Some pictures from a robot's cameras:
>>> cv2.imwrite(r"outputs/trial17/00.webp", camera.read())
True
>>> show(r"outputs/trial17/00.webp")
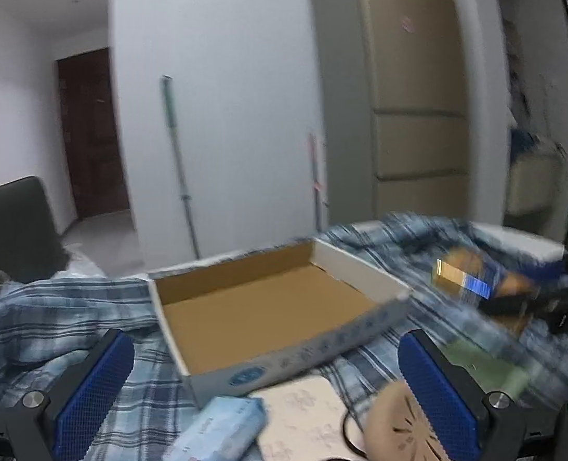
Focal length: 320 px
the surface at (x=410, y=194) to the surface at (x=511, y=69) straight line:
1.8 m
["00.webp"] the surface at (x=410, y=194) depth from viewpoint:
1.2 m
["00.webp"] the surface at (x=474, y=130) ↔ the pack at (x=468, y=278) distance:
1.6 m
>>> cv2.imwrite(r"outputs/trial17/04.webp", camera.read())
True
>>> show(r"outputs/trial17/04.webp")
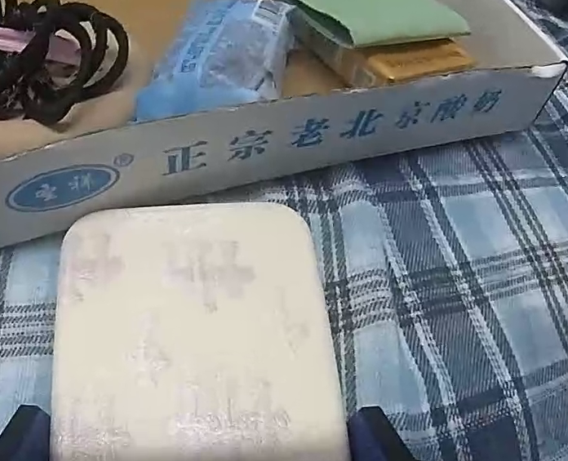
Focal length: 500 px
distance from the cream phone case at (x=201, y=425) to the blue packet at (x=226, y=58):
0.1 m
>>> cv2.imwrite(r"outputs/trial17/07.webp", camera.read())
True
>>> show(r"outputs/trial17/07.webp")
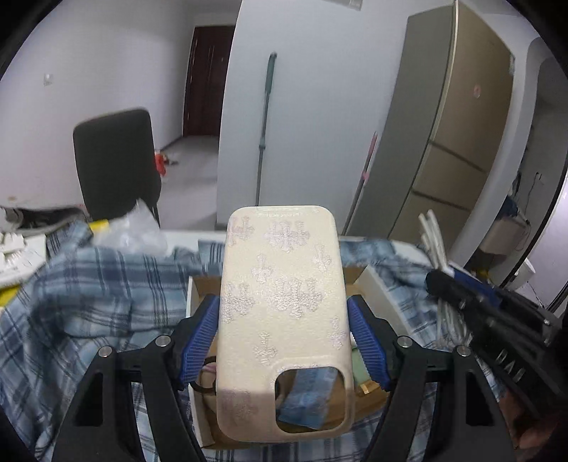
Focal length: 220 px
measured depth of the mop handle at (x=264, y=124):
1.1 m
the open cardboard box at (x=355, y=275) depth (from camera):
0.3 m
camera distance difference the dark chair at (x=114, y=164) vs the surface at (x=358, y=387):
0.5 m
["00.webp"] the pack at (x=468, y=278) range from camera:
0.2 m
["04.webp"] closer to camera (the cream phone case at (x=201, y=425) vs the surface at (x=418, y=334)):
The cream phone case at (x=201, y=425)
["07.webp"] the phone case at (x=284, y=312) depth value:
0.1 m
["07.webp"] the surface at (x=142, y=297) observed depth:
0.2 m
